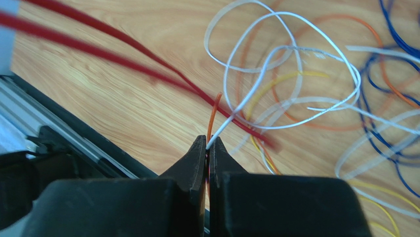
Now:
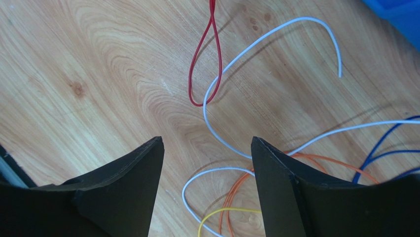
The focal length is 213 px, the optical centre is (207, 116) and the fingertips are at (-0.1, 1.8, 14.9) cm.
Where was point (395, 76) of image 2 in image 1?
out of view
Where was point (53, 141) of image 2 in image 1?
[147, 127]
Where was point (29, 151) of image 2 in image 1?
[136, 143]
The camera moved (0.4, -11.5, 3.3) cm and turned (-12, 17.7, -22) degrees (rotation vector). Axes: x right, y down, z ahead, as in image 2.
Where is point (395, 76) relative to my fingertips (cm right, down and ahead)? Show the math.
Same point in image 1: out of view, so can't triangulate
Depth ≈ 15.0 cm
Right of the camera ≈ 13.4 cm
Down from the camera ≈ -2.9 cm
From the fingertips = (right, down, depth) - fingertips = (13.4, -2.9, 15.0) - (-0.1, 1.8, 14.9) = (13.5, -4.7, 0.1) cm
Between the fingers? no
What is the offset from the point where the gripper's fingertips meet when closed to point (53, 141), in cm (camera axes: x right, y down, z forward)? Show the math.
Same point in image 1: (147, 127)
Lens distortion: small
With the camera's turn undone = (147, 127) rotated by (12, -17.7, 22) degrees = (75, 39)
Disparity in y = 39 - 141 = -102 px
Pixels from centre = 39 - 116 = -77 px
Depth = (focal length · move down - pixels from centre · move ahead) / disparity = (213 · (-11.5) - (-77) · 3.3) / (-102) = (-2449.5 - (-254.1)) / (-102) = -2195.4 / (-102) = 21.5 cm
Right of the camera ≈ -15.7 cm
Down from the camera ≈ 2.6 cm
From the fingertips = (right, down, depth) - fingertips = (-15.7, 2.6, 21.5) - (-0.1, 1.8, 14.9) = (-15.6, 0.8, 6.6) cm
Between the fingers? no
